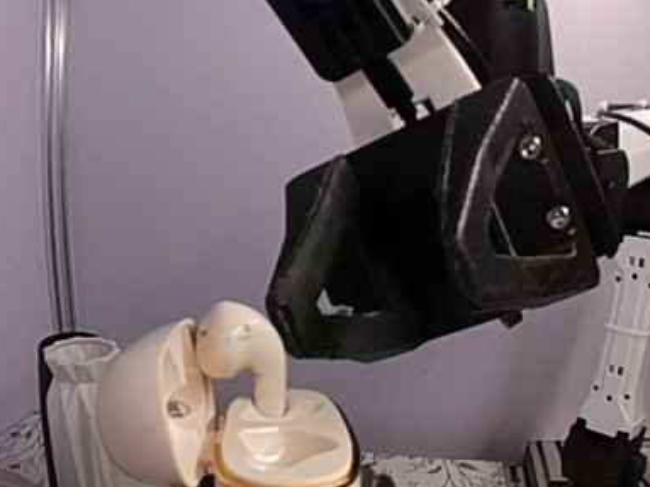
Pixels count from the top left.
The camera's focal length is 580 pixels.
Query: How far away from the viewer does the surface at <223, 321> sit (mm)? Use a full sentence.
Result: The range from the camera to the surface at <223, 321> is 86 mm.
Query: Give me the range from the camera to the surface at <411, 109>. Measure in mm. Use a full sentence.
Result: The depth of the surface at <411, 109> is 191 mm.
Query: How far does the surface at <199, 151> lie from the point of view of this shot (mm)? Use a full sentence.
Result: From the viewpoint of this photo, the surface at <199, 151> is 799 mm away.
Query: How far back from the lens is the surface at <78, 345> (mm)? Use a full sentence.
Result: As far as I can tell, the surface at <78, 345> is 497 mm from the camera.
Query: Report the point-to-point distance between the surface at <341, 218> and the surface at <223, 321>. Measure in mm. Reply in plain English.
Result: Straight-line distance, the surface at <341, 218> to the surface at <223, 321>: 79 mm.
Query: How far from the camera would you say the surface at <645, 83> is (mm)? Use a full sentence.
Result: The z-distance from the camera to the surface at <645, 83> is 657 mm.
